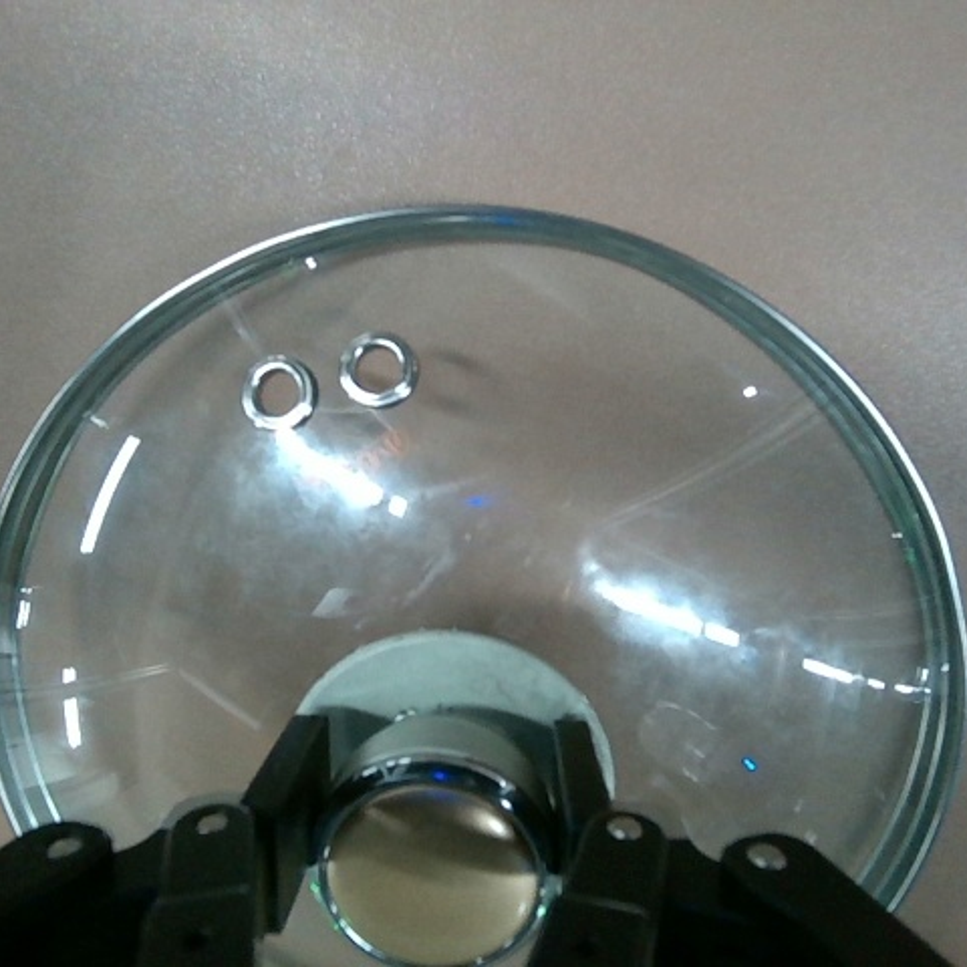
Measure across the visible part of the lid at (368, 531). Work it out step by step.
Real size ~ 23.1 cm
Edge pixels: (0, 503), (952, 576)
Size in the image = sqrt((952 - 0)**2 + (576 - 503)**2) = 955 px
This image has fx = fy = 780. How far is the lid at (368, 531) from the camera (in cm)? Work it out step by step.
Depth = focal length * real size / size in the image = 780 * 23.1 / 955 = 18.9 cm
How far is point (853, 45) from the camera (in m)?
0.158
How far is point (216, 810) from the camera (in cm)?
11.8
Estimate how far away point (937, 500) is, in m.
0.180
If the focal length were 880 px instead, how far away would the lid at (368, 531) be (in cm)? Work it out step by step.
Depth = focal length * real size / size in the image = 880 * 23.1 / 955 = 21.3 cm
